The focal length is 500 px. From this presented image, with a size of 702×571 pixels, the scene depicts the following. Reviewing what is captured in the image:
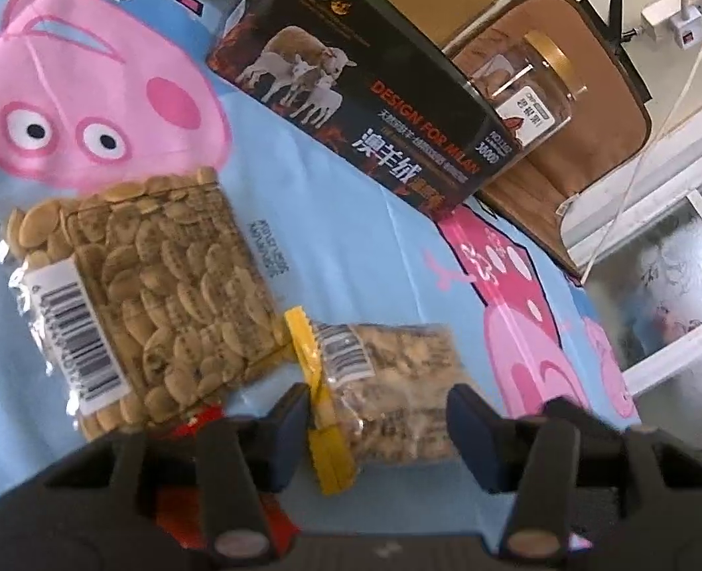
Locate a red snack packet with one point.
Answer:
[182,513]

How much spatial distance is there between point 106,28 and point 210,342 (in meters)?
0.166

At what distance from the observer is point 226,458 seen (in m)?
0.082

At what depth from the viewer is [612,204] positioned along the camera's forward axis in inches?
28.19

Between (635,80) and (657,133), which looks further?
(657,133)

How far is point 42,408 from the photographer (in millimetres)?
97

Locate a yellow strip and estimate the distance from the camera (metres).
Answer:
[325, 408], 0.142 metres

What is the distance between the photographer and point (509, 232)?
496 millimetres

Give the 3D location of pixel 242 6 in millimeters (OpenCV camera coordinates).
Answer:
(-64, -156, 242)

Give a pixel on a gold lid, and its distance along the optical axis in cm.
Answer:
(551, 55), 42.4 cm

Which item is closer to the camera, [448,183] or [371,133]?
[371,133]

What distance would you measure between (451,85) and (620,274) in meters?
0.602

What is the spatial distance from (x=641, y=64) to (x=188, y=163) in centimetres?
62.7

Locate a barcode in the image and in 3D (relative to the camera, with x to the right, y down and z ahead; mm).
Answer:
(79, 338), at (-65, 13, 106)

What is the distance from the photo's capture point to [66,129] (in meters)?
0.145

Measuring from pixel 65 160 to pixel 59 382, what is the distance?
3.00 inches

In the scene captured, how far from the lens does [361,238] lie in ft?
0.836

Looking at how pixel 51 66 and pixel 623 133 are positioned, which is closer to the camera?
pixel 51 66

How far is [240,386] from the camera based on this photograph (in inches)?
5.60

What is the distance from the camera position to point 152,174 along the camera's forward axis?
0.548ft

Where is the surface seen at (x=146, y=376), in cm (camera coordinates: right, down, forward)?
(-5.1, 2.2, 11.5)
